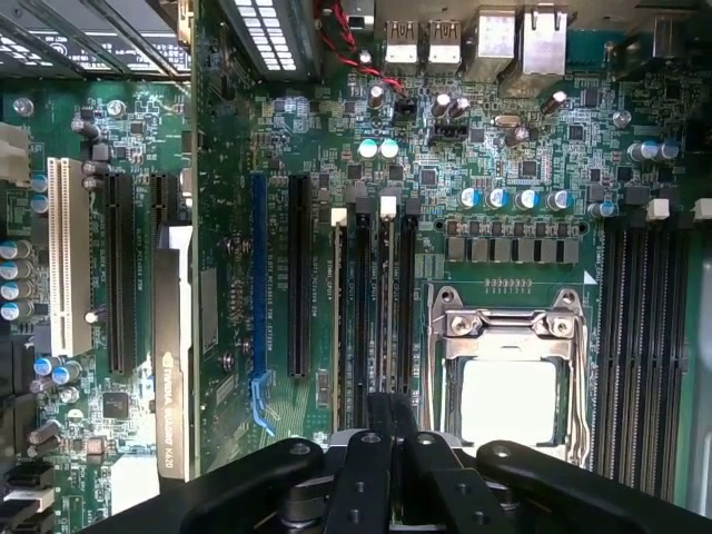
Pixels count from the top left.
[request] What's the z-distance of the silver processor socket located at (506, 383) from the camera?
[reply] 19.8 cm
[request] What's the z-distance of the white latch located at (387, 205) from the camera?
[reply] 18.1 cm
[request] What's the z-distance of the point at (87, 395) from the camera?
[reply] 20.4 cm
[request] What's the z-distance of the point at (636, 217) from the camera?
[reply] 18.8 cm
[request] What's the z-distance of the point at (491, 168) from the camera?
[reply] 19.8 cm
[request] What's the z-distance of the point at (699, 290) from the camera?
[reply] 20.2 cm
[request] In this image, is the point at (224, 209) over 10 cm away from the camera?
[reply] yes
